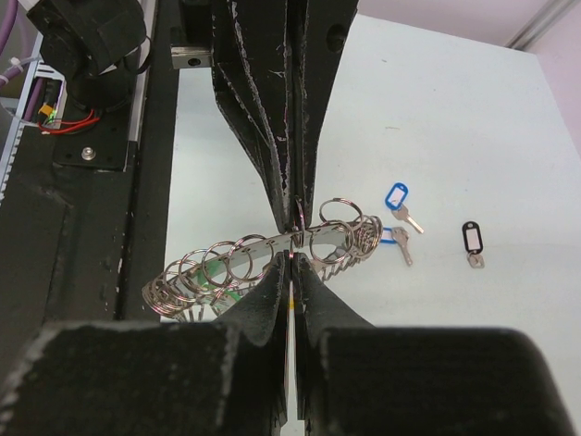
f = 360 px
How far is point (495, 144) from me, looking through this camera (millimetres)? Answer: 595 millimetres from the camera.
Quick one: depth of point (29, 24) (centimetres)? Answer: Point (29, 24) sits about 45.4 centimetres away.
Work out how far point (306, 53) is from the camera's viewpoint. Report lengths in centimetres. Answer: 13.2 centimetres, roughly.
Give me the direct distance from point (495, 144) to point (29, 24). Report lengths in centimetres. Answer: Straight line: 69.5 centimetres.
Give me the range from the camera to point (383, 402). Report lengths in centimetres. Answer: Depth: 3.0 centimetres.
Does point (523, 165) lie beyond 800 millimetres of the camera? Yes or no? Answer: no
